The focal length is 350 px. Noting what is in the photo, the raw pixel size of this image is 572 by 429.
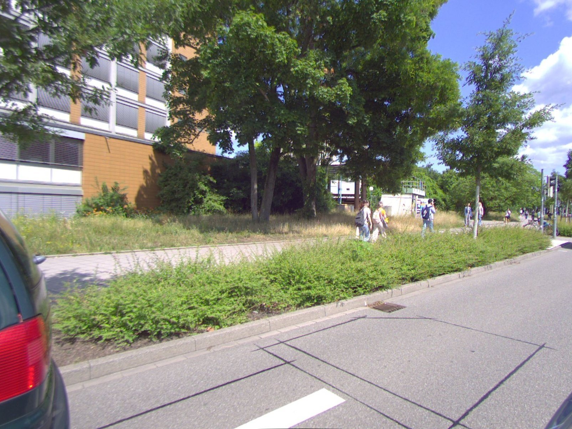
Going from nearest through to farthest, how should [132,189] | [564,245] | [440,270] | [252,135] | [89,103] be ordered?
[89,103]
[440,270]
[252,135]
[564,245]
[132,189]

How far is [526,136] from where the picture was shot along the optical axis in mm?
10453

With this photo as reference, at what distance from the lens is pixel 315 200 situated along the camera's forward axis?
89.8 ft

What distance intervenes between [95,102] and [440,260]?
23.0 feet

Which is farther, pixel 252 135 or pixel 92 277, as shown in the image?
pixel 252 135

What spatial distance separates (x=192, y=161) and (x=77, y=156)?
6187 mm

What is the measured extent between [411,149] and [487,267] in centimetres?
1138

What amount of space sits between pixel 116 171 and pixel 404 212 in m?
20.4

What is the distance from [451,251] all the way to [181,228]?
30.2 feet

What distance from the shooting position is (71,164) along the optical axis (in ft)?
63.2

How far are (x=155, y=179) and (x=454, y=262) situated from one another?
20.0 metres

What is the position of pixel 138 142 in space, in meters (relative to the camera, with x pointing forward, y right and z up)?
(22.33, -9.10, 4.25)

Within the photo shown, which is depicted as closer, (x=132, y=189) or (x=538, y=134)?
(x=538, y=134)

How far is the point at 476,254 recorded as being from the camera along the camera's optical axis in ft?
28.2

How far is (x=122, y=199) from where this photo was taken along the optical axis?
21.1 m

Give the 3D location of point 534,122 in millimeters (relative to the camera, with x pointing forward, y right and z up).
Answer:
(10244, 7463, 2655)

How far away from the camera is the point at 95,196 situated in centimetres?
1954

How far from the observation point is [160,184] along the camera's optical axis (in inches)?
912

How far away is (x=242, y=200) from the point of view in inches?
1094

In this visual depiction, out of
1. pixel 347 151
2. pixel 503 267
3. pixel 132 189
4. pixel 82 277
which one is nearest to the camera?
pixel 82 277

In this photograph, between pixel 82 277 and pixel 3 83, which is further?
pixel 82 277

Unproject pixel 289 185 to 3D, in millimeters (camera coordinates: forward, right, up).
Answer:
(29871, 291, 2329)

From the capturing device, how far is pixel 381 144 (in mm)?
15658
